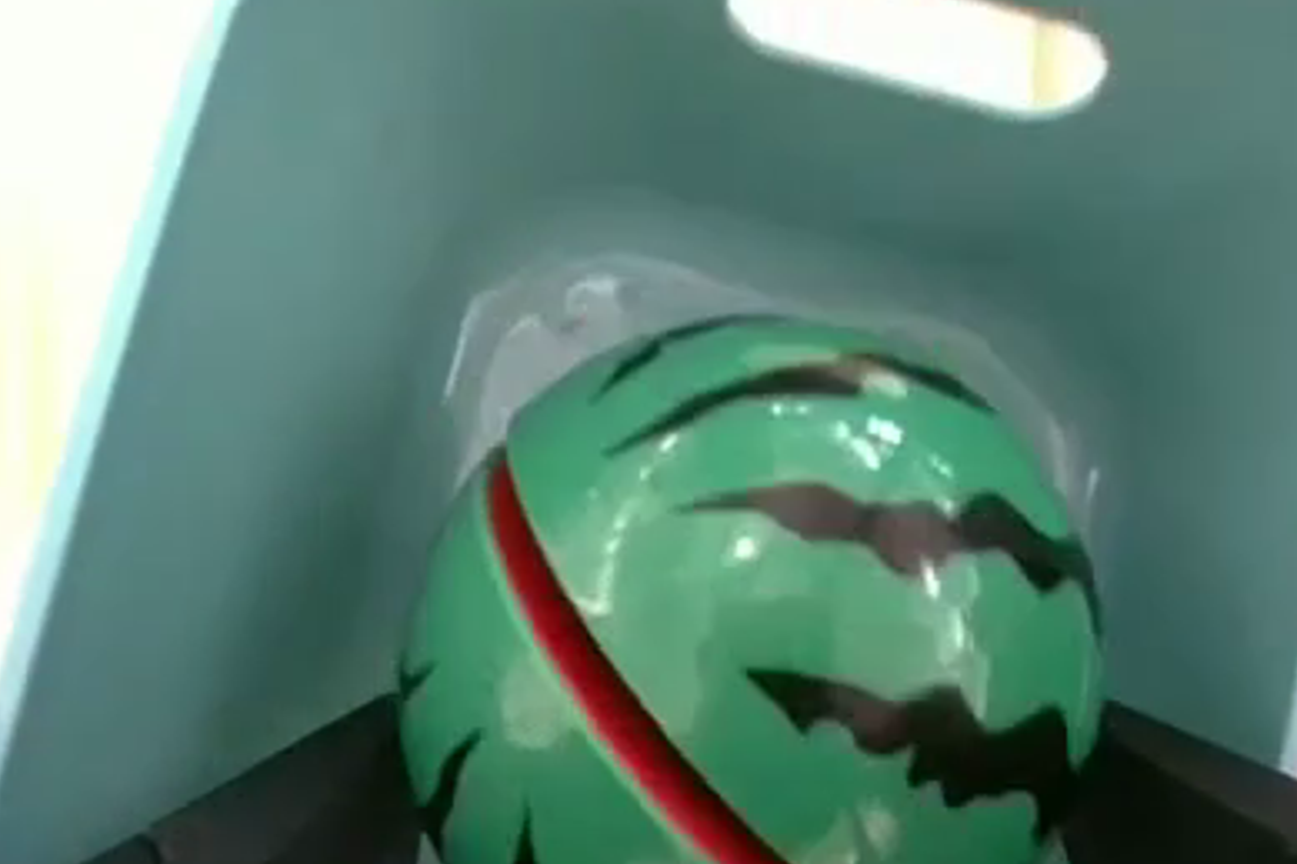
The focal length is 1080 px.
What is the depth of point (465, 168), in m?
0.114
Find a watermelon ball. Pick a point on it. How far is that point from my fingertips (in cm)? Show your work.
Where the fingertips would meet: at (748, 753), depth ≈ 11.0 cm
Watermelon ball: at (748, 698), depth ≈ 7.5 cm
Ahead = object depth - fingertip depth = 7.5 - 11.0 = -3.5 cm
Right of the fingertips ≈ -0.3 cm
Down from the fingertips ≈ -1.0 cm
Distance = √(ahead² + right² + down²) = √((-3.5)² + (-0.3)² + (-1.0)²) = 3.7 cm
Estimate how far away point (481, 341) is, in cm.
13.0
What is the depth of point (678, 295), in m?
0.131
